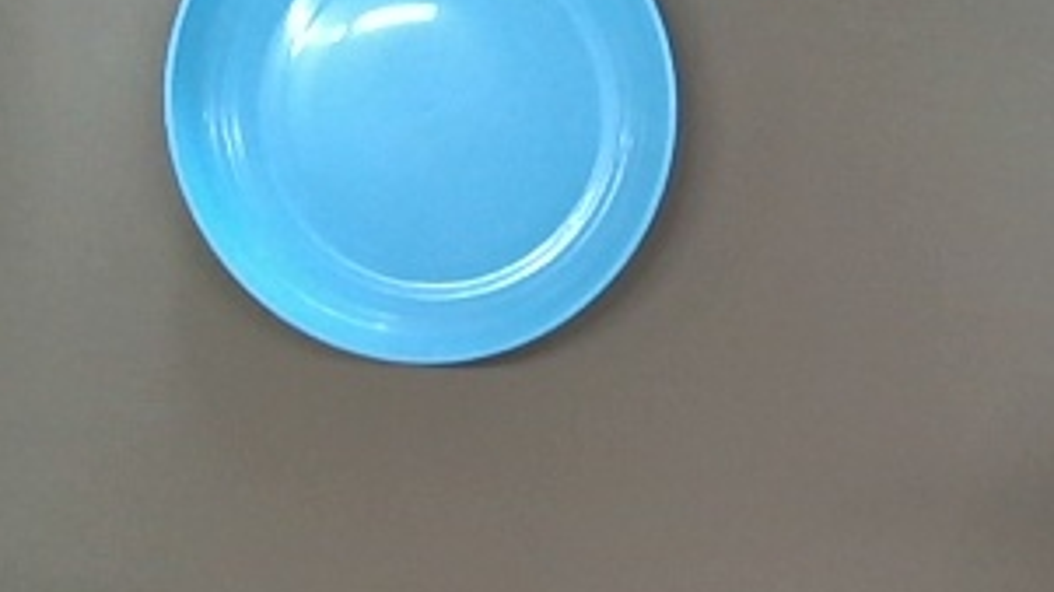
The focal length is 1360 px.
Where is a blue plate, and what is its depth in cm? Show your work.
Pixel: (421, 68)
Edges: (169, 103), (674, 103)
Span in the image = 674 − 169 = 505 px
Real span ≈ 19.8 cm
Distance from the camera = focal length × real span ÷ span in the image = 1360 × 19.8 ÷ 505 = 53.3 cm
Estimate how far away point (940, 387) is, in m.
0.561
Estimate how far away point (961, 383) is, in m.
0.561
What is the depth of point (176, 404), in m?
0.570
